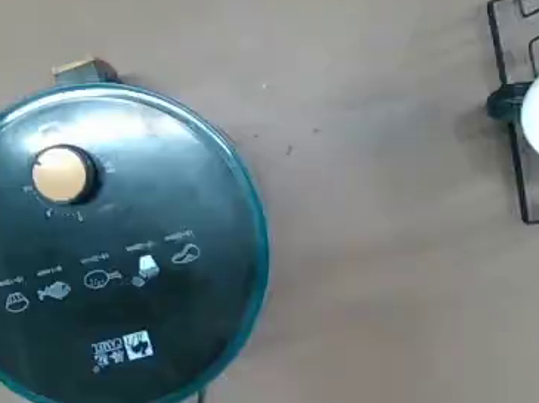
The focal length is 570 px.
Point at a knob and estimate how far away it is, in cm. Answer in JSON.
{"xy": [64, 170], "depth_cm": 32.4}
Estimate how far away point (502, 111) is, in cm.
50.7
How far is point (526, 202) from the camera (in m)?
0.579
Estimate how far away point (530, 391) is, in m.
0.606
